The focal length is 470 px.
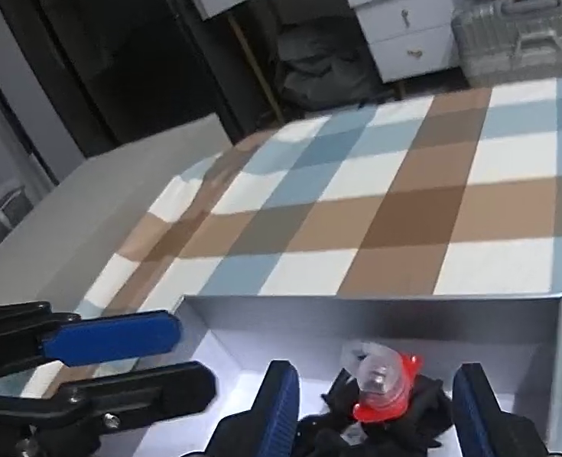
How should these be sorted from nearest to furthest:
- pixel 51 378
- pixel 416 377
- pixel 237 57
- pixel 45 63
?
pixel 416 377 < pixel 51 378 < pixel 237 57 < pixel 45 63

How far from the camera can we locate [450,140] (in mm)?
375

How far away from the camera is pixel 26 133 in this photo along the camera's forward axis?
9.667ft

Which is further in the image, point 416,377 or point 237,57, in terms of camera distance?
point 237,57

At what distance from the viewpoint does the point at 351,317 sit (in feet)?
0.608

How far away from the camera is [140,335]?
0.189 metres

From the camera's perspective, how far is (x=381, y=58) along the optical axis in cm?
158.4

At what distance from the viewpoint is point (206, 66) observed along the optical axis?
6.273 feet

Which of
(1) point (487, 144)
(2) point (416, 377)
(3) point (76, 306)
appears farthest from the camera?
(3) point (76, 306)

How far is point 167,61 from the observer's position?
1975 mm

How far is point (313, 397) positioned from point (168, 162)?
404 millimetres

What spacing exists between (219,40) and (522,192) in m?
1.899

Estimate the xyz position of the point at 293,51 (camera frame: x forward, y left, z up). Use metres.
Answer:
(1.859, -0.029, 0.729)

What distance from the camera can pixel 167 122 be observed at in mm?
2257

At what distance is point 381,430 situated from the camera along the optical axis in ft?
0.492

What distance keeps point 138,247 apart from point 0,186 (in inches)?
62.81

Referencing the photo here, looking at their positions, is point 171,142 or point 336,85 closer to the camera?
point 171,142

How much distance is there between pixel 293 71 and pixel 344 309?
1847mm

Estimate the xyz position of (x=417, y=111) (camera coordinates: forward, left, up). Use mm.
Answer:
(449, -134, 118)

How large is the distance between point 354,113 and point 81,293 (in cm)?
35.6

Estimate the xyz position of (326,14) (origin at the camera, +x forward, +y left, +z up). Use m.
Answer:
(1.974, -0.169, 0.965)

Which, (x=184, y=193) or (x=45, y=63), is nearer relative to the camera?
(x=184, y=193)

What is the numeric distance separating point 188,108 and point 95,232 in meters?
1.730
